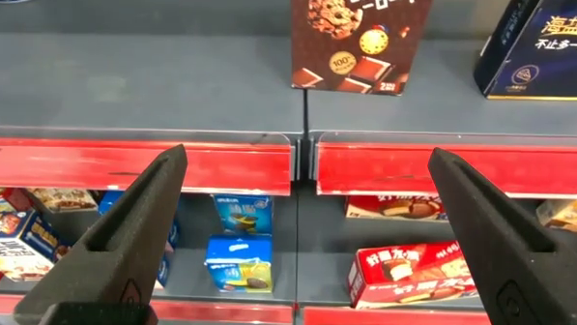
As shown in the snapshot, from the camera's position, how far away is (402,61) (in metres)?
0.237

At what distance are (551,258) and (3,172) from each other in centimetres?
32.6

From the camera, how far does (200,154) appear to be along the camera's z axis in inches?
9.05

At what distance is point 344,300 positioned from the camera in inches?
19.10

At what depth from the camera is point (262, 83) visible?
267 millimetres

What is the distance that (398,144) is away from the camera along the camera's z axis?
22.8 cm

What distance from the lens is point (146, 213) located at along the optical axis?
8.8 cm

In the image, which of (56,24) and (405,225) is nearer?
(56,24)

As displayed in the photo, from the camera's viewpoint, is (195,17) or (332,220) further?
(332,220)

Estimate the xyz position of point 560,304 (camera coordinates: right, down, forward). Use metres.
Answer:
(0.055, 0.029, 0.064)

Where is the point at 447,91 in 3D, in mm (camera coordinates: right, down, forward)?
(131, -58, 259)

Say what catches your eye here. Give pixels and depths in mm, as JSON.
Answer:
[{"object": "biscuit box", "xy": [357, 41], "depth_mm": 229}]

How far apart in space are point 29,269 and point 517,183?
597 millimetres

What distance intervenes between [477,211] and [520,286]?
0.023m

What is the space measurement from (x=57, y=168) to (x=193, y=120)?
0.110 meters

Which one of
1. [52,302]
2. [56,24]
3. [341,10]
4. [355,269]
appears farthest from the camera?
[355,269]

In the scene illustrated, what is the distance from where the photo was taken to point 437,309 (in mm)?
475

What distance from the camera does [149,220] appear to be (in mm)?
89
